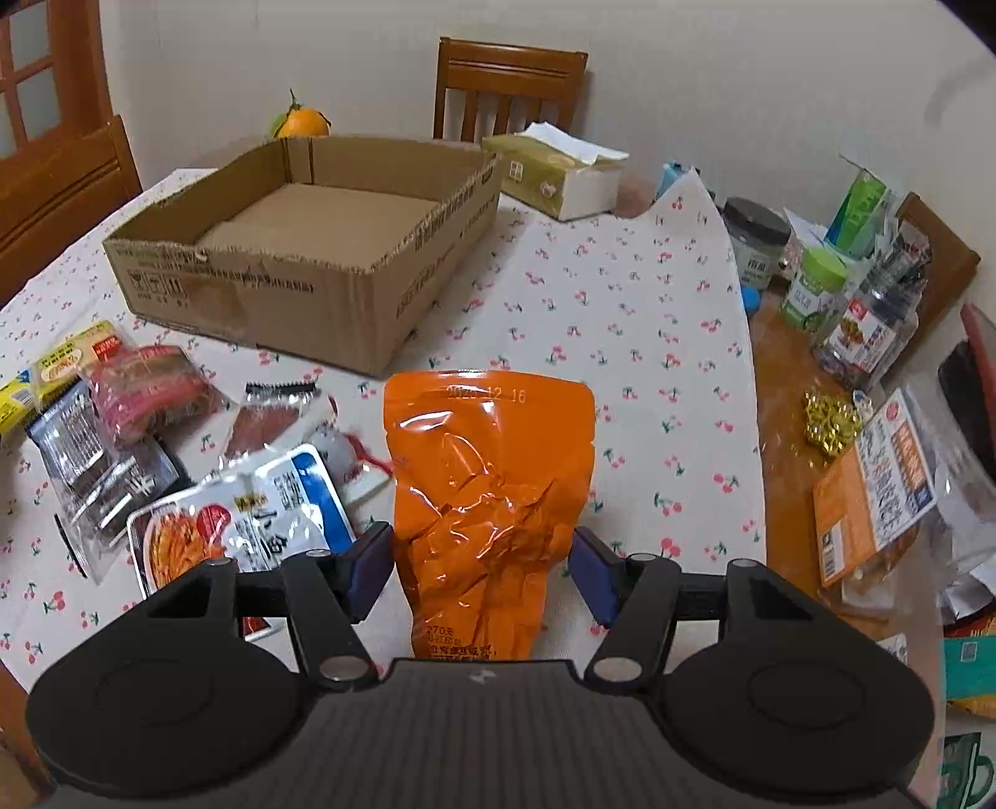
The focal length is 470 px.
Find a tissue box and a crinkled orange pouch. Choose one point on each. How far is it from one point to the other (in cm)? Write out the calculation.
Tissue box: pixel (553, 177), depth ≈ 40.5 cm
Crinkled orange pouch: pixel (491, 472), depth ≈ 13.4 cm
Offset across the image ≈ 26.7 cm
Depth offset = 40.5 − 13.4 = 27.1 cm
Total distance = √(offset across the image² + depth offset²) = √(26.7² + 27.1²) = 38.0 cm
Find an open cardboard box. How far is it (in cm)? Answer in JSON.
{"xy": [248, 292], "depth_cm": 24.7}
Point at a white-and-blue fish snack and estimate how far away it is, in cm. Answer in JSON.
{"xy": [248, 529], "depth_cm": 18.8}
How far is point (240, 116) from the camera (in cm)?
121.4
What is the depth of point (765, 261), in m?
0.356
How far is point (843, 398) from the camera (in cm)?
31.4
